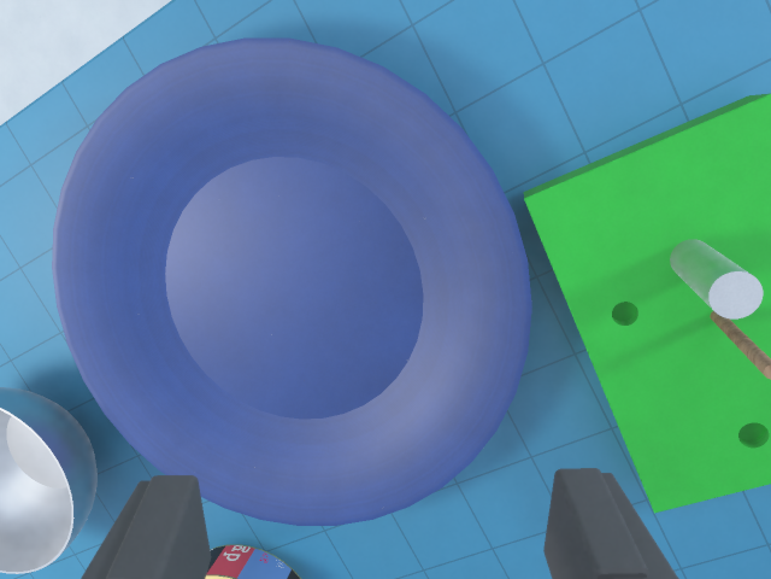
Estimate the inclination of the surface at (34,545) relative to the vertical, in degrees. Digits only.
18
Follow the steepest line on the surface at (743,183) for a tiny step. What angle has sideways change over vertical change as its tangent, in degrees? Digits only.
90
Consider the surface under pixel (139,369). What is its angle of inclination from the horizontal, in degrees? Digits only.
26
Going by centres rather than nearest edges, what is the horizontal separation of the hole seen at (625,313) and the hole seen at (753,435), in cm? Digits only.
7.7
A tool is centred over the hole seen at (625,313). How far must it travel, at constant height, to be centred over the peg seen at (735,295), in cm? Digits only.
3.4
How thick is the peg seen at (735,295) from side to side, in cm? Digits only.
1.6
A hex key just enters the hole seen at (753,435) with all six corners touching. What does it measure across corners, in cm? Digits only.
1.2
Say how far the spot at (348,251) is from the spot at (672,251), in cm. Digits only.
14.5
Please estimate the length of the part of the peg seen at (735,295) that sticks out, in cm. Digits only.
5.6
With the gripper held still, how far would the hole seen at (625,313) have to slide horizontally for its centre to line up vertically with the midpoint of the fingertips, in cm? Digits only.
7.0
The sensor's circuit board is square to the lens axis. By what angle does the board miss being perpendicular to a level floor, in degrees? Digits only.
71
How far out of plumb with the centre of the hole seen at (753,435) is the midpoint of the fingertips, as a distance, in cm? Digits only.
14.1
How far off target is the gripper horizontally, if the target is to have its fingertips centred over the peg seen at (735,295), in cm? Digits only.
9.3
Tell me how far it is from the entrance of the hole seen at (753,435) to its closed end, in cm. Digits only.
0.7
